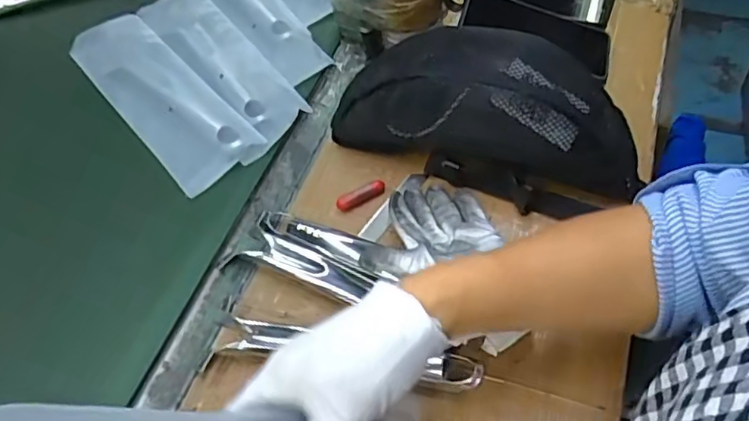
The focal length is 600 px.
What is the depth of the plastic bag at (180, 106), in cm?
64.8
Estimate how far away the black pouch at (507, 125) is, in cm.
55.9
